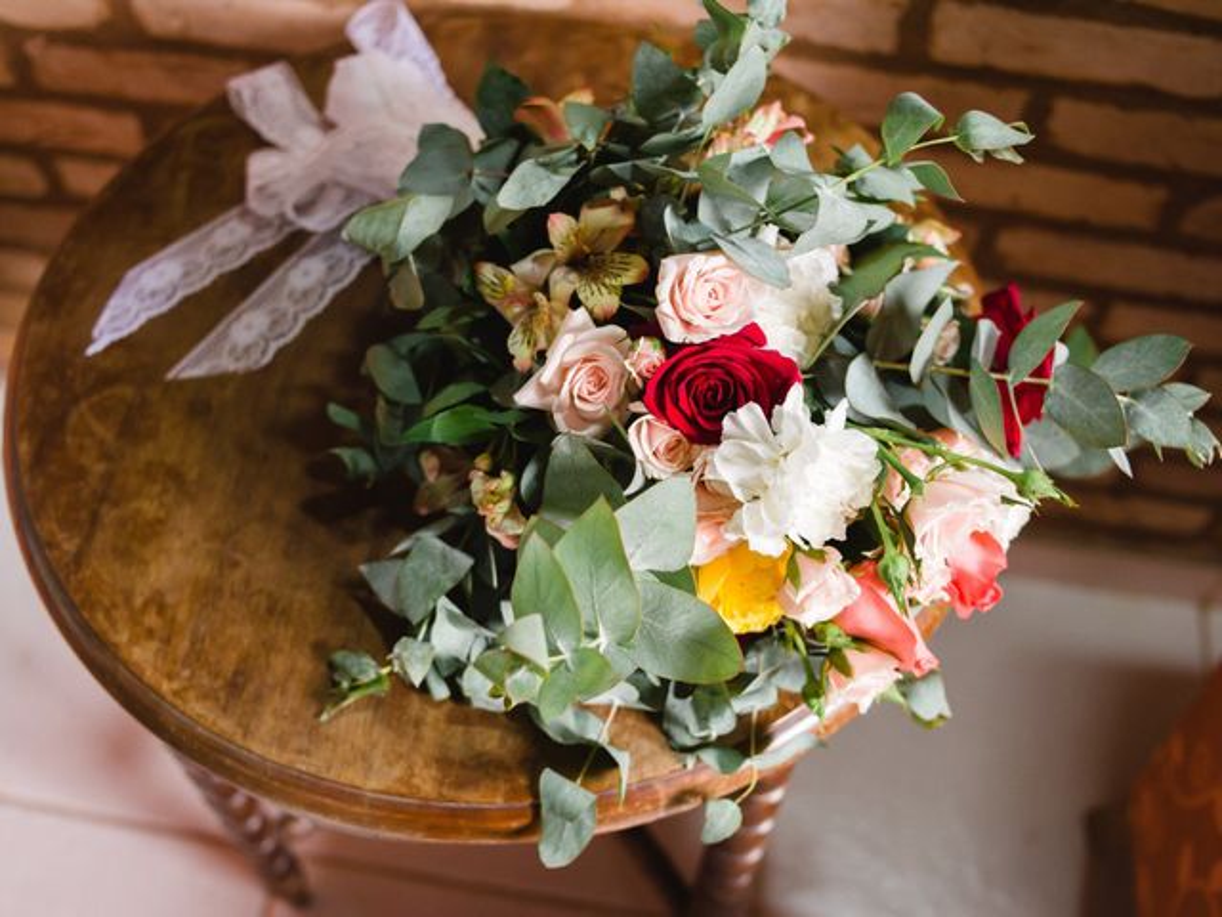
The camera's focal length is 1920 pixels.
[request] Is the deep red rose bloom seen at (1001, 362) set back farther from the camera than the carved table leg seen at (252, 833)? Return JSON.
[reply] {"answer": false}
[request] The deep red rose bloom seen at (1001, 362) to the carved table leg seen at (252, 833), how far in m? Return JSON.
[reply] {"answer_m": 0.541}
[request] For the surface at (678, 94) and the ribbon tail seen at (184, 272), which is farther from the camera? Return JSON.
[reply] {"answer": "ribbon tail seen at (184, 272)"}
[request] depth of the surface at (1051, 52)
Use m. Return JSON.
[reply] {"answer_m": 1.053}
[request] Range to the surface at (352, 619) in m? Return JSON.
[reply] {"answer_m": 0.894}
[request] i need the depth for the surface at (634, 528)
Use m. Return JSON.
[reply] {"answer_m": 0.748}
